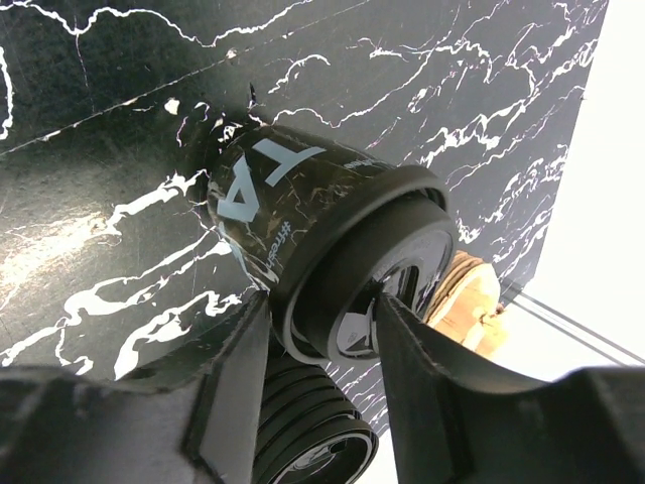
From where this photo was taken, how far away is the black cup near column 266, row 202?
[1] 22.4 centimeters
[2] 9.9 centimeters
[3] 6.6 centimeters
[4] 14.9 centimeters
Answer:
4
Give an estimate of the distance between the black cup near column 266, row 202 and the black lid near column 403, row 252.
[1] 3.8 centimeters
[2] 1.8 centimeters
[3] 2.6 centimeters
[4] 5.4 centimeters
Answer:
4
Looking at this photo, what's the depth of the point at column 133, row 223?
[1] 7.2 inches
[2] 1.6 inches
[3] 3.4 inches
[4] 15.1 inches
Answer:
1
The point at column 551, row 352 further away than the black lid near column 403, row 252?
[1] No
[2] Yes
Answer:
2
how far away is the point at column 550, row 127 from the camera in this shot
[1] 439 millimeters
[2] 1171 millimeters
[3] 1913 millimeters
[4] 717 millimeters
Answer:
1
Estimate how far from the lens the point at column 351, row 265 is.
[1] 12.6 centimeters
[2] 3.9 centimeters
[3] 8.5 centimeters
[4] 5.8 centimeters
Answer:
1
